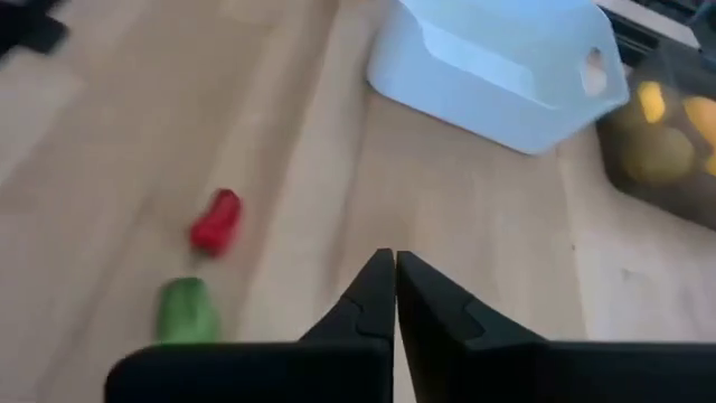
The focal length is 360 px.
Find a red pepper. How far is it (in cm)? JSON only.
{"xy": [213, 231], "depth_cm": 19.0}
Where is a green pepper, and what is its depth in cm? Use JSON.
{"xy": [187, 317], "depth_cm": 16.7}
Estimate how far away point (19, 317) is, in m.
0.167
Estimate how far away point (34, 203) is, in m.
0.189
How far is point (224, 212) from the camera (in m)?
0.195
